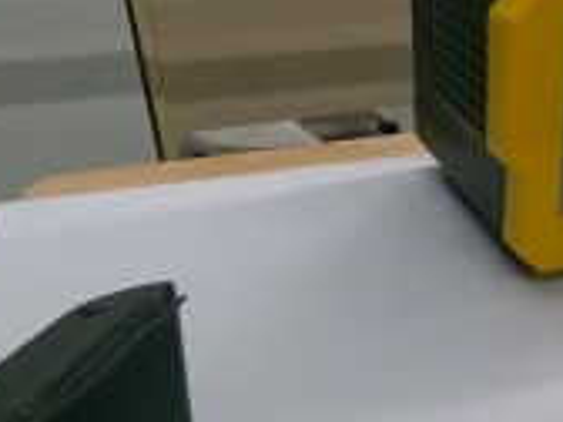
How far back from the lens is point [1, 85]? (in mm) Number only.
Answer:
1367
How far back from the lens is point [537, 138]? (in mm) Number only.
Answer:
251
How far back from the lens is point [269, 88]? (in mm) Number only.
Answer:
1457
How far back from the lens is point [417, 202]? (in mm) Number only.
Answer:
371
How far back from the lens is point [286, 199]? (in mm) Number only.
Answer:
391
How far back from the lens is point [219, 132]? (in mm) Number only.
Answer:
1474
